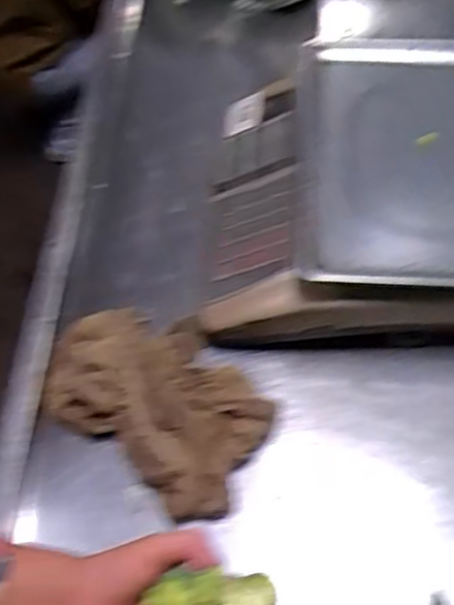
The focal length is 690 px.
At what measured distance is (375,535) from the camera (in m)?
0.555

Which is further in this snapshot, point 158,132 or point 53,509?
point 158,132

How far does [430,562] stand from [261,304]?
10.29 inches

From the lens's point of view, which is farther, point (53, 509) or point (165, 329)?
point (165, 329)

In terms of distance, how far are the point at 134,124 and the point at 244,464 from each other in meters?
0.456

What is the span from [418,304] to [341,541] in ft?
0.692

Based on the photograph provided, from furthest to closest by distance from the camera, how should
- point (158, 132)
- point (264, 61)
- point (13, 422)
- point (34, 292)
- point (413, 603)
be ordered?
point (264, 61)
point (158, 132)
point (34, 292)
point (13, 422)
point (413, 603)

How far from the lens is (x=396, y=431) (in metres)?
0.608

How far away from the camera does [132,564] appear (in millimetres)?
460

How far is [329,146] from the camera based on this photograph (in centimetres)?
69.6

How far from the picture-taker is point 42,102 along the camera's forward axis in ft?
5.758

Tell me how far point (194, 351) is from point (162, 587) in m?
0.256

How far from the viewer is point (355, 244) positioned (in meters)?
0.616

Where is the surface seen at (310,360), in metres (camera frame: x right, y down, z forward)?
(0.079, 0.056, 0.650)

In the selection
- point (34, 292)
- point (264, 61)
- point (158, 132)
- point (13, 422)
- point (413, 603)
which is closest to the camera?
point (413, 603)

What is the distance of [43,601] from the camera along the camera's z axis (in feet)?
1.478

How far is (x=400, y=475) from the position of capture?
584 millimetres

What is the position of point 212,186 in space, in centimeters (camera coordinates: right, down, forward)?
(-1.6, -12.8, 76.2)

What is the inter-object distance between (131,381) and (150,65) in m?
0.617

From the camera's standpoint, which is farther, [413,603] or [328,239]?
[328,239]

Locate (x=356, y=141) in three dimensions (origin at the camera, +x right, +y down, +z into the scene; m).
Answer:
(0.132, -0.163, 0.695)

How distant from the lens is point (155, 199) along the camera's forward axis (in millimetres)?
781

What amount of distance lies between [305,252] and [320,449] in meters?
0.177
